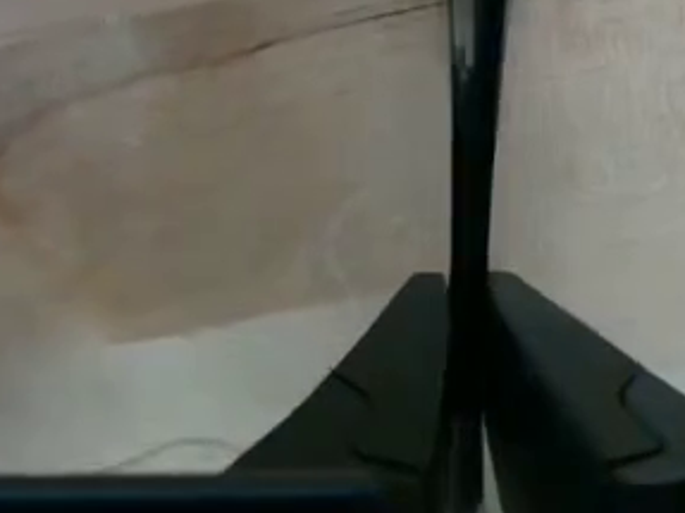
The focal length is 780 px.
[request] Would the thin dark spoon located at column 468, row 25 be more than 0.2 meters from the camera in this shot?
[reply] No.
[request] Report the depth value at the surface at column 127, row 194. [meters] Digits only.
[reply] 0.109
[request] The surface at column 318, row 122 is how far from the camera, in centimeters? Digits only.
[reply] 10.3
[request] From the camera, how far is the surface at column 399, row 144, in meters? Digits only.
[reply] 0.103
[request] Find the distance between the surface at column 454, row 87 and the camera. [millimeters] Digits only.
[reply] 99
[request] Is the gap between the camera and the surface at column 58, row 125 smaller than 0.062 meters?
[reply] No.
